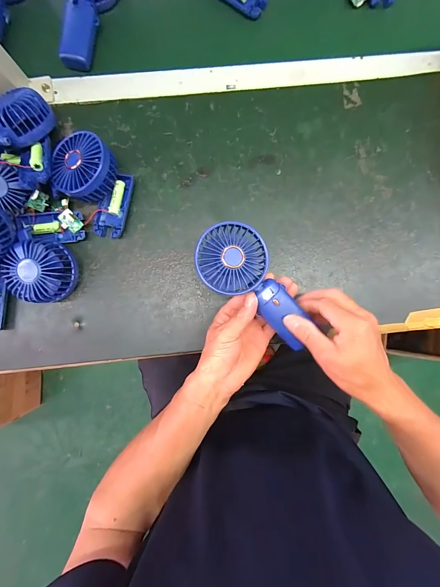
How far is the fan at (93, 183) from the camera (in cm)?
37.0
